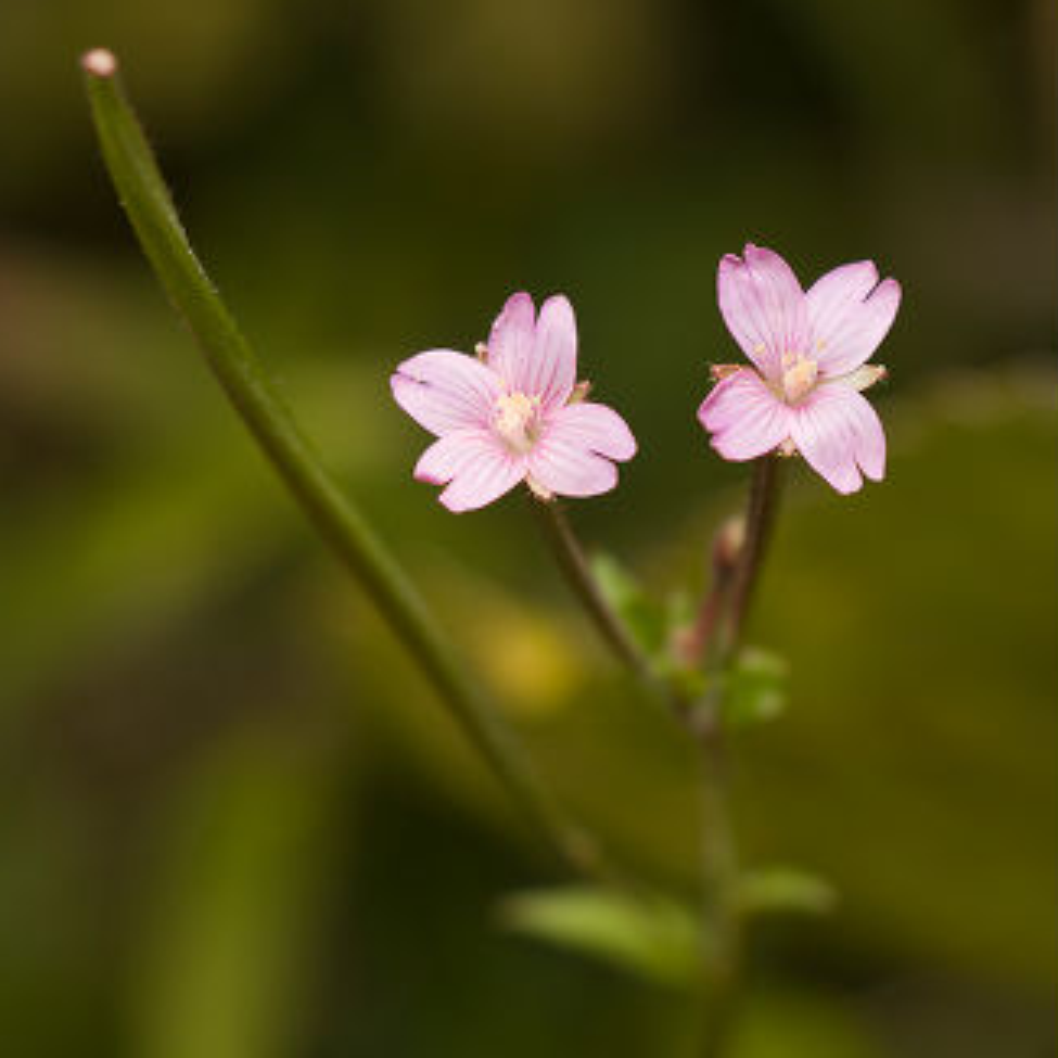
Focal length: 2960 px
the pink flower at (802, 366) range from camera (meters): 0.12
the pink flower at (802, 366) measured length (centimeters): 1
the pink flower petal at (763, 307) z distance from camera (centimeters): 12
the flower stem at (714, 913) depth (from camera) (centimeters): 15
